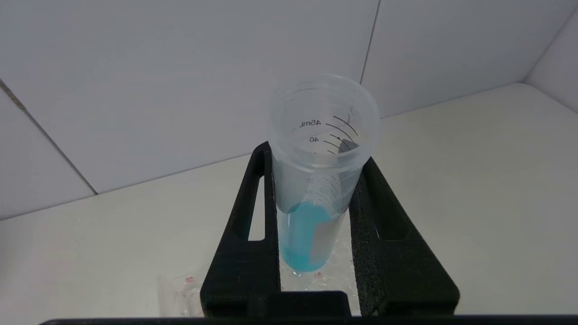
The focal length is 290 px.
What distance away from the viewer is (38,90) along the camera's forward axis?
28.0 centimetres

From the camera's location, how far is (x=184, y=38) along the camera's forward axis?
0.966 feet

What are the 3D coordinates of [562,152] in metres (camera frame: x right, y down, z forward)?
(0.445, -0.013, 0.464)

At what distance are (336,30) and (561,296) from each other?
396 mm

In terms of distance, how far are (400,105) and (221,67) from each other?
32.3 centimetres

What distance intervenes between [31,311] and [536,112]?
2.632 feet

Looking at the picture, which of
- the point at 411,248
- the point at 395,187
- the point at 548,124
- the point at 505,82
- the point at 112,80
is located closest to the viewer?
the point at 411,248

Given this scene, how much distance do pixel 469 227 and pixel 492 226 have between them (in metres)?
0.031

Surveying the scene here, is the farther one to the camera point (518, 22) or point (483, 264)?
point (518, 22)

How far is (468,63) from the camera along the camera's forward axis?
1.607 feet

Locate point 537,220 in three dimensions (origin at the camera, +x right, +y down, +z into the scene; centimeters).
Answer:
(33.5, 8.1, 38.4)

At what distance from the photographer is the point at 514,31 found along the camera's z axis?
47.0 cm

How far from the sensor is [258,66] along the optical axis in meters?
0.349

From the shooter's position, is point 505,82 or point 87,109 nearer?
point 87,109

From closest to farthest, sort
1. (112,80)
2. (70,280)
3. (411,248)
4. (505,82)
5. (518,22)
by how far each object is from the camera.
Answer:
(411,248)
(112,80)
(70,280)
(518,22)
(505,82)

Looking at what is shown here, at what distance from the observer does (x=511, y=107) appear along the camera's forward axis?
53.8cm

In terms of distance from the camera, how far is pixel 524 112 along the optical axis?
0.527 m

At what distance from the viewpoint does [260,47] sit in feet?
1.086

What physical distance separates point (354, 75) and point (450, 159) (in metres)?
0.203

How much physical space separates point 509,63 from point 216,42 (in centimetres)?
53.5

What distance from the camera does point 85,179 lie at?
37.9 cm

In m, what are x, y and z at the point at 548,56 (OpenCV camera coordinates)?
(0.486, -0.193, 0.535)

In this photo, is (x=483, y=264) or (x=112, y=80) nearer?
(x=112, y=80)
